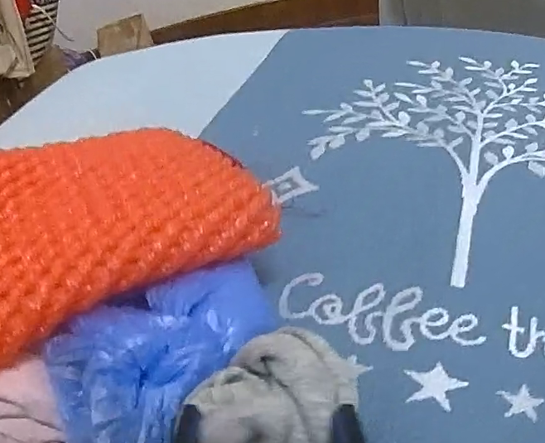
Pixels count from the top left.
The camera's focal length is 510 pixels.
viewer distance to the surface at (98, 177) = 6.7 inches
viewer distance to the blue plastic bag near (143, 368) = 5.5 inches
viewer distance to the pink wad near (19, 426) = 5.3 inches
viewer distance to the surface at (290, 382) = 4.7 inches
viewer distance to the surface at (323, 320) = 7.2 inches
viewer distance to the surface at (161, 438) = 5.2 inches
